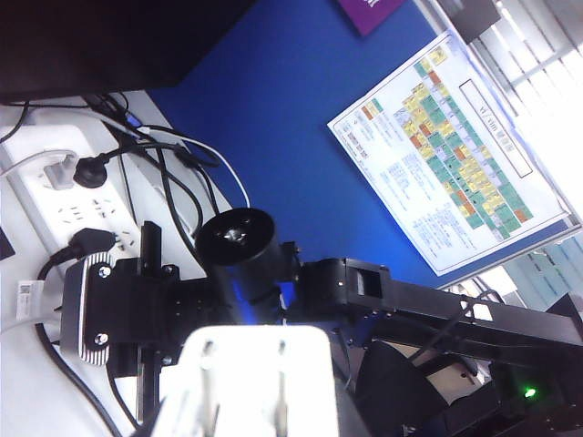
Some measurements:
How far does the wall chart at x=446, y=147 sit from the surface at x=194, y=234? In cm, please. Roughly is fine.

Just about 41cm.

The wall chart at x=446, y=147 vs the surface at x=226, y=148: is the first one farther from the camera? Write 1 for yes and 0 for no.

0

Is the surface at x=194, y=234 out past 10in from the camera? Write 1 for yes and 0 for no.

1

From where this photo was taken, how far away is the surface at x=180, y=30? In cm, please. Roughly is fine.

37cm, roughly.

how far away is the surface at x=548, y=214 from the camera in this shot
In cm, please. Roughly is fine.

It's roughly 57cm from the lens.

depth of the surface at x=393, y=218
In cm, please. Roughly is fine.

It's about 65cm away.

